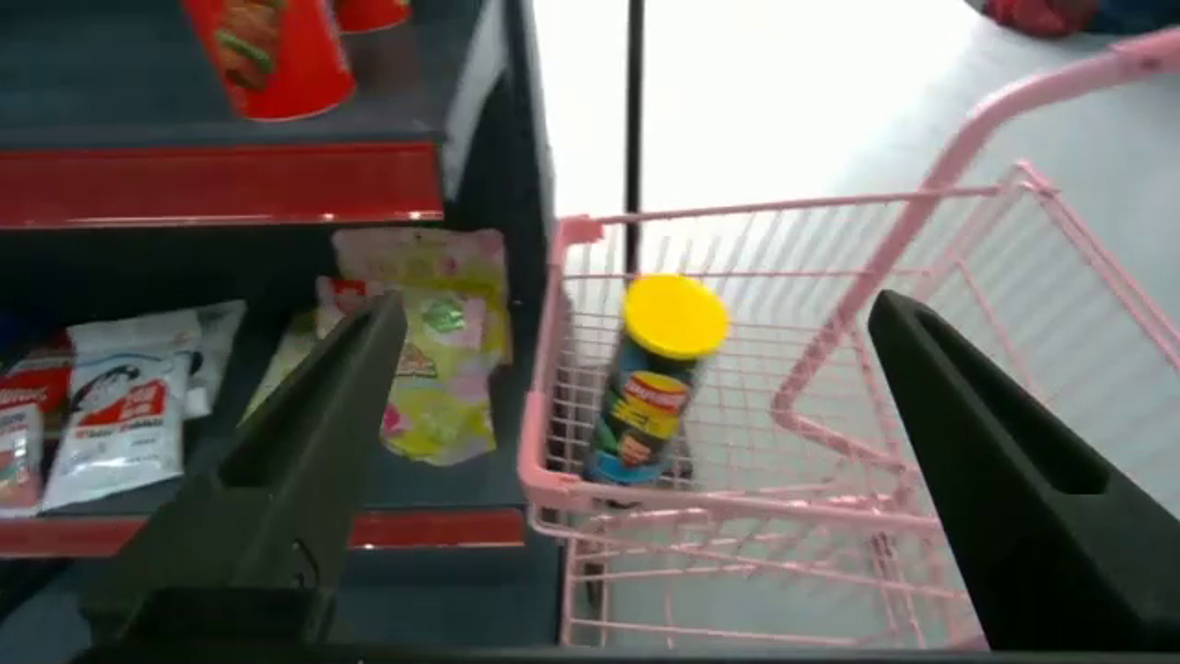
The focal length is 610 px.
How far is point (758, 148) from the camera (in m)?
2.126
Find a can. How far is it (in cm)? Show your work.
Pixel: (673, 312)
Edges: (609, 371), (691, 391)
Span in pixels = sqrt((691 - 609)**2 + (391 - 371)**2) = 84 px
True span ~ 5.6 cm
Distance from the camera = focal length * true span / span in pixels = 610 * 5.6 / 84 = 40.7 cm
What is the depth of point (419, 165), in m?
0.323
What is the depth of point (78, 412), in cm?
66.9
